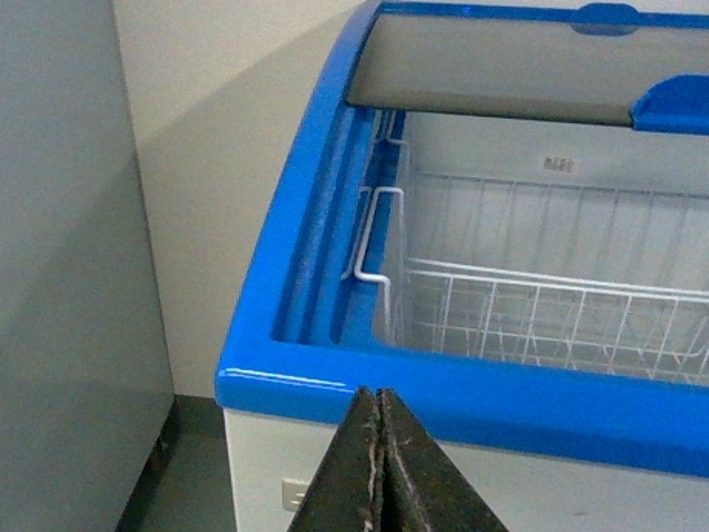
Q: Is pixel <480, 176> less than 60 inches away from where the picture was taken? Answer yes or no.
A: Yes
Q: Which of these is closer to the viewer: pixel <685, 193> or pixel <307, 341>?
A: Pixel <307, 341> is closer to the camera.
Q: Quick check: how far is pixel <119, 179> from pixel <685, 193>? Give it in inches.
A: I get 28.6 inches.
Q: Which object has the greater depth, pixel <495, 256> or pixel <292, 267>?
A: Pixel <495, 256> is deeper.
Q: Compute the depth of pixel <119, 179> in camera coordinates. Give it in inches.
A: Pixel <119, 179> sits about 32.5 inches away.
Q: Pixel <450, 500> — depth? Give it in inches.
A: 2.9 inches or so.
